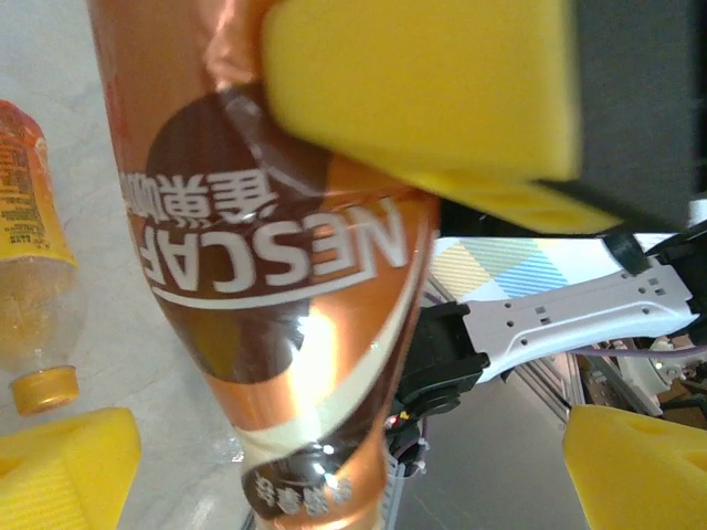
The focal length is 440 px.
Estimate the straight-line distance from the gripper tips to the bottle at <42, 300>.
24.5 cm

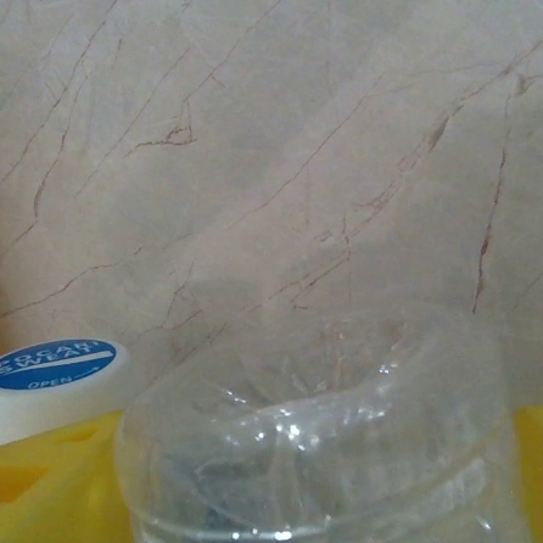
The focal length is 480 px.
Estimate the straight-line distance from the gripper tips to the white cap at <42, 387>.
5.5 cm

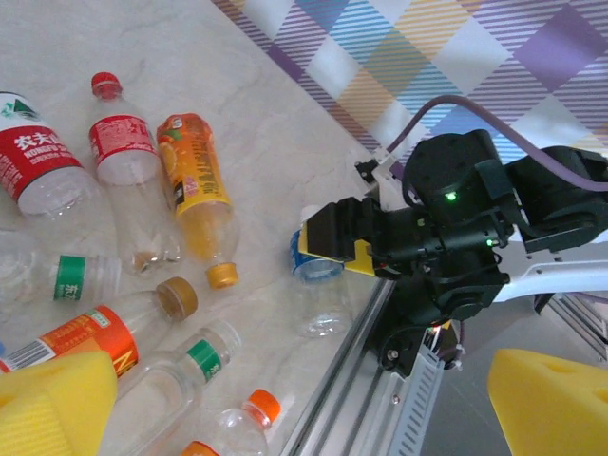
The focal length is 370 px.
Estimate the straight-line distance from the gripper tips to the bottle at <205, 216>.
30.6 cm

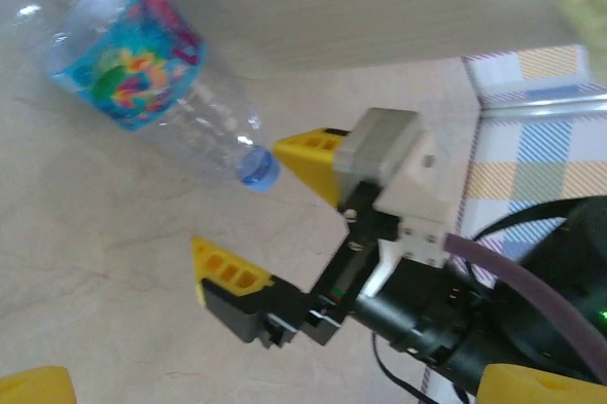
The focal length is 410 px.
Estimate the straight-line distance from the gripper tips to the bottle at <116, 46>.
16.7 cm

